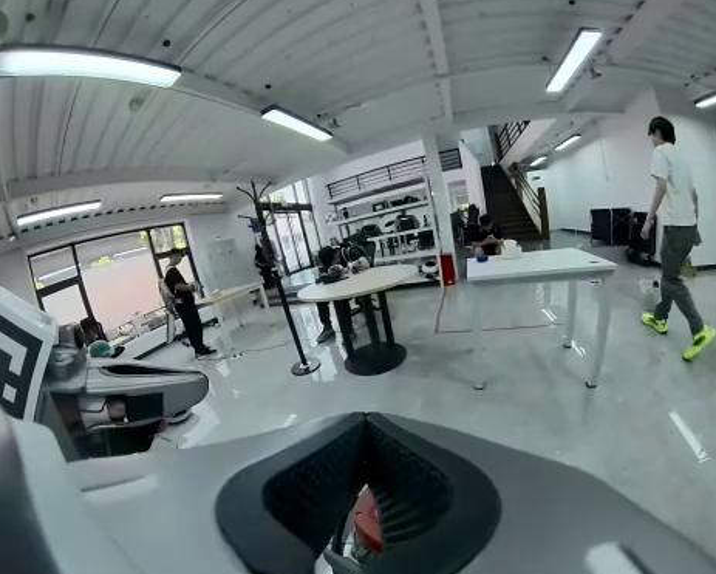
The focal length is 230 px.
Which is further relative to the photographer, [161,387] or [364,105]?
[364,105]

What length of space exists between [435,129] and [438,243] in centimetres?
189.5

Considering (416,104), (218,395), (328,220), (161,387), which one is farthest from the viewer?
(328,220)

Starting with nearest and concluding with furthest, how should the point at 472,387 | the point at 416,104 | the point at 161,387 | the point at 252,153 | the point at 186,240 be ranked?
the point at 161,387 → the point at 472,387 → the point at 416,104 → the point at 252,153 → the point at 186,240

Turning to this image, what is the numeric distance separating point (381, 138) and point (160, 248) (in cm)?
505.4

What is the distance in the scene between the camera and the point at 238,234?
5.573 metres

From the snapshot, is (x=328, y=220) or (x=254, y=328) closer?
(x=254, y=328)

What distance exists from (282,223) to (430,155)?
144.22 inches

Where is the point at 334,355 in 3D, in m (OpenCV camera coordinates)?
(-0.226, 0.649, 2.164)

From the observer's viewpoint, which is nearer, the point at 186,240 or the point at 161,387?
the point at 161,387

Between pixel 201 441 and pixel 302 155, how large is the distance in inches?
171.49

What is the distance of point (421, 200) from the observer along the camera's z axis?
345.3 centimetres

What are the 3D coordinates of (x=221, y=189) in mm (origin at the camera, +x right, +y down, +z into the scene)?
(-2739, -1999, 4256)

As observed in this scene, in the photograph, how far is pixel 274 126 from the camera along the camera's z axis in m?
2.743

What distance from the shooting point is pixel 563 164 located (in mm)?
3866

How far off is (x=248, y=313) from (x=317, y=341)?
316.2 centimetres

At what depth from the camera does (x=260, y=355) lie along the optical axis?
100.63 inches

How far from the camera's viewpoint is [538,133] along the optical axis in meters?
3.486

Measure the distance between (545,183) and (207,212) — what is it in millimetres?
8108

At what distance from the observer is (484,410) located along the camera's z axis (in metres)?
1.063

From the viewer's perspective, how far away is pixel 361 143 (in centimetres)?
386.6

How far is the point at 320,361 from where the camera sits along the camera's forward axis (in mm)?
2100

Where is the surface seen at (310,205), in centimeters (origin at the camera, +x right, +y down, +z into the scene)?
(-124.4, -213.2, 590.9)
